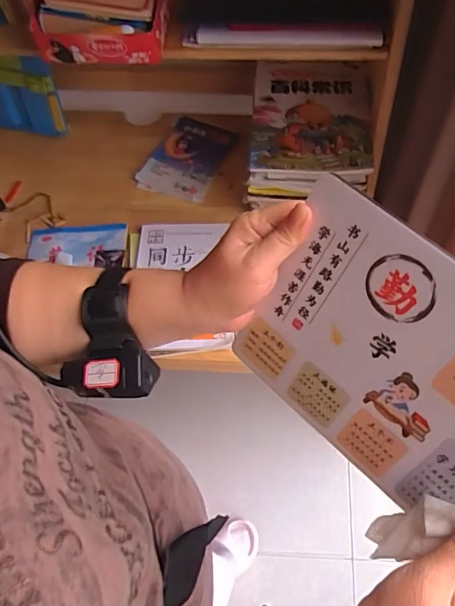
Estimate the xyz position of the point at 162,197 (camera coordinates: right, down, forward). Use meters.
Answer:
(-0.130, -0.217, 0.978)

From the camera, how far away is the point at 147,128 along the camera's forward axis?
1.068 m

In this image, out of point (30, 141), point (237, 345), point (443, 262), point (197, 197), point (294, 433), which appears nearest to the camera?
point (443, 262)

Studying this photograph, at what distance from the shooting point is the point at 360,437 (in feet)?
1.184

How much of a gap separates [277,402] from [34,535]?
1.168m

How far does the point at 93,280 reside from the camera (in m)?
0.386

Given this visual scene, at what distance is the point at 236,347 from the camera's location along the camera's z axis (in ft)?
1.366

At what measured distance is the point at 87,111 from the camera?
1101 millimetres

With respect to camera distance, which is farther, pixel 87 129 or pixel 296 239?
pixel 87 129

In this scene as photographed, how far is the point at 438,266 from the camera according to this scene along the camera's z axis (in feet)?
0.916

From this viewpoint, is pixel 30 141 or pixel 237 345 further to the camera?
pixel 30 141

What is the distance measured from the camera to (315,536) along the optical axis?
52.68 inches

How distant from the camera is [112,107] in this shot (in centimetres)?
109.0

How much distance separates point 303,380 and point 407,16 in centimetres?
57.6

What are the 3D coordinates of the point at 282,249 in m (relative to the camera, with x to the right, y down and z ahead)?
(0.039, -0.038, 0.327)

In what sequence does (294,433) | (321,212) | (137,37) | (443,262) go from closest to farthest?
(443,262)
(321,212)
(137,37)
(294,433)

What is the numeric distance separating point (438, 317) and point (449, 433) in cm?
8.3

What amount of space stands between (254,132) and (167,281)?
552 millimetres

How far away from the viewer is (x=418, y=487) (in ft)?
1.121

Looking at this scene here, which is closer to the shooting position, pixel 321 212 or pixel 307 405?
pixel 321 212

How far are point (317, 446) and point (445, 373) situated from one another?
1.110m

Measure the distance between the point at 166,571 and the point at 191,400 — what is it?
1.067m

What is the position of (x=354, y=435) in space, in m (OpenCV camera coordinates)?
(0.099, 0.102, 0.363)
